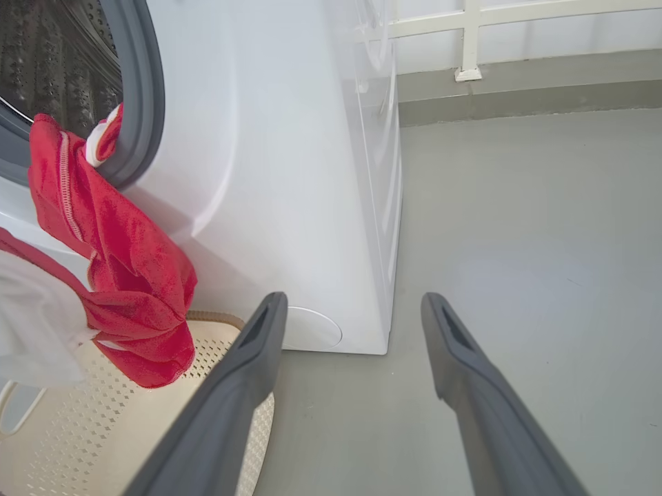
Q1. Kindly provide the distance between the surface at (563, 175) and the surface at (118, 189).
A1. Approximately 690 millimeters.

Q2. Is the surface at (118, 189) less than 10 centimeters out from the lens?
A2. no

